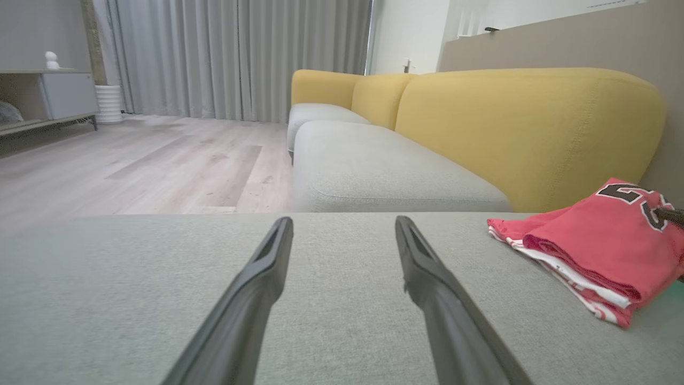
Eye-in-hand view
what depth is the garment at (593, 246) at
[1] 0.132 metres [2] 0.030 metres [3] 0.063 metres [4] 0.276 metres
4

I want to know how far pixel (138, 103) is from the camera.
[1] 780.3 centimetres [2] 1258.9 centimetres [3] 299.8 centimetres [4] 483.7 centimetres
3

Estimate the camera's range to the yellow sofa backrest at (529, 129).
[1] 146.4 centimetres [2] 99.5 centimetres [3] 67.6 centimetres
3

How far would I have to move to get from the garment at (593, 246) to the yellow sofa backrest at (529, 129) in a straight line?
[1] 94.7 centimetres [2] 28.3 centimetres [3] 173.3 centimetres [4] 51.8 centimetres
4

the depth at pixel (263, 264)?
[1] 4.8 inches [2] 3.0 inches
2

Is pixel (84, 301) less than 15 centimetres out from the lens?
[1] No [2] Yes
1

